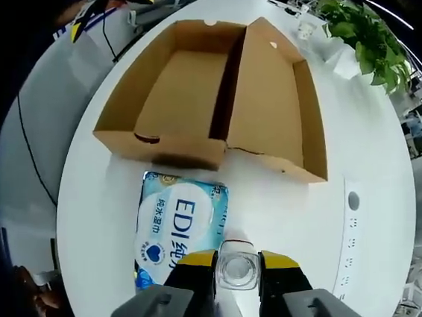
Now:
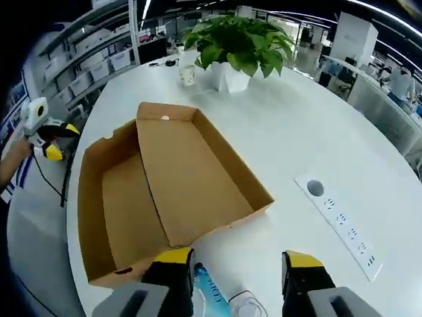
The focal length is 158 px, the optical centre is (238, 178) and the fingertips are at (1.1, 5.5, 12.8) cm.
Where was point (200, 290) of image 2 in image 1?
[213, 210]
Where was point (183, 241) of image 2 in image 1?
[246, 146]
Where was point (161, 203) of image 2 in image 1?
[238, 108]
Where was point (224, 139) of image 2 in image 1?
[317, 101]
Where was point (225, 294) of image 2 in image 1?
[228, 231]
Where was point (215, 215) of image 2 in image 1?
[276, 150]
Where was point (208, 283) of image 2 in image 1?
[223, 209]
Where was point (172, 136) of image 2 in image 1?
[272, 63]
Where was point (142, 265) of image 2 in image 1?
[168, 144]
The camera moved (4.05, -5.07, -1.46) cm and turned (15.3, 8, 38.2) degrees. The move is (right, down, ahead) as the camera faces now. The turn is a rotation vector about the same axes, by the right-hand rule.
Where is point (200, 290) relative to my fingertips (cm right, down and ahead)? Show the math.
Match in image 1: (213, 210)
Lens distortion: too large to triangulate
Depth by eye ≈ 15.1 cm
Right of the camera ≈ -4.6 cm
Down from the camera ≈ 13.5 cm
Offset = (right, down, depth) - fingertips = (-4.6, 13.5, 15.1) - (1.1, 5.5, 12.8) = (-5.7, 8.0, 2.3) cm
Between the fingers? no
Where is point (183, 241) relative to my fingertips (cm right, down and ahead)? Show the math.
Match in image 1: (246, 146)
Lens distortion: too large to triangulate
Depth by eye ≈ 16.0 cm
Right of the camera ≈ -6.3 cm
Down from the camera ≈ 7.1 cm
Offset = (right, down, depth) - fingertips = (-6.3, 7.1, 16.0) - (1.1, 5.5, 12.8) = (-7.4, 1.6, 3.2) cm
Between the fingers? no
